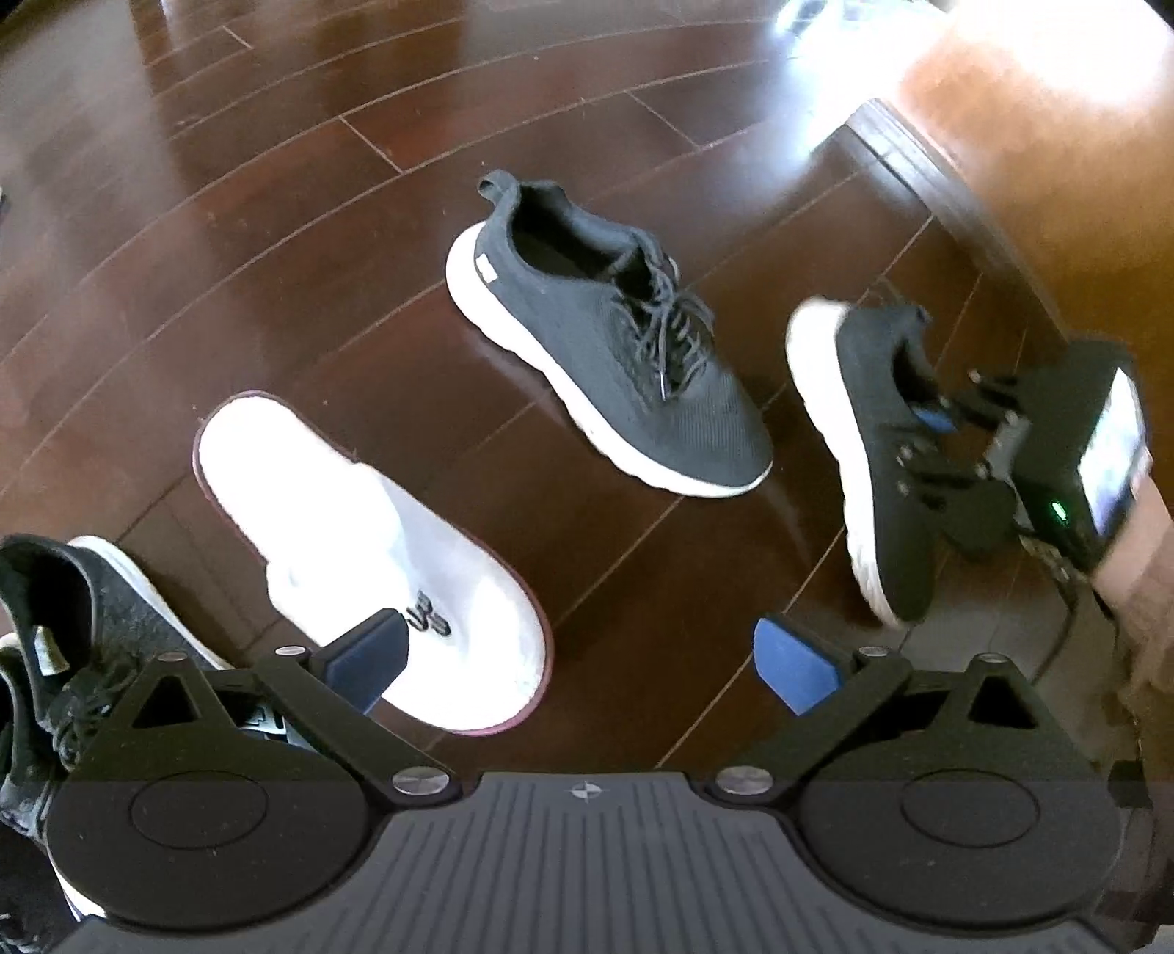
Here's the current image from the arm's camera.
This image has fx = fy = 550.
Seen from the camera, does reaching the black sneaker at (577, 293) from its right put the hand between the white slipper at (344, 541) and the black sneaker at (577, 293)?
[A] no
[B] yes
A
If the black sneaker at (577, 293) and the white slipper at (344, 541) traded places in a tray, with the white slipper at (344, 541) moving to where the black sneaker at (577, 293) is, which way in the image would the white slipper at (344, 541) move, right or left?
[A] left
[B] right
B
